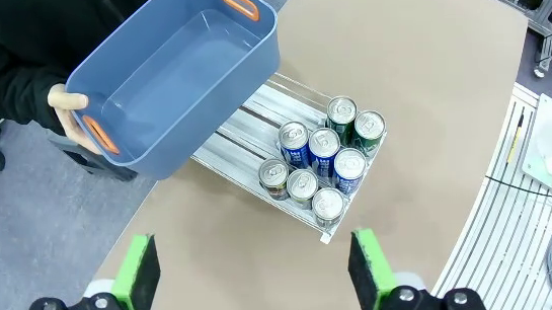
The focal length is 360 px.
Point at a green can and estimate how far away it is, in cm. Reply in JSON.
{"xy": [369, 123], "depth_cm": 58.3}
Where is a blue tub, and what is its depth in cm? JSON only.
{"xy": [190, 56], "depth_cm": 57.1}
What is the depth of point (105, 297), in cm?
10.0
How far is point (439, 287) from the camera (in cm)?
68.9
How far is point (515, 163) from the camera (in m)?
0.75
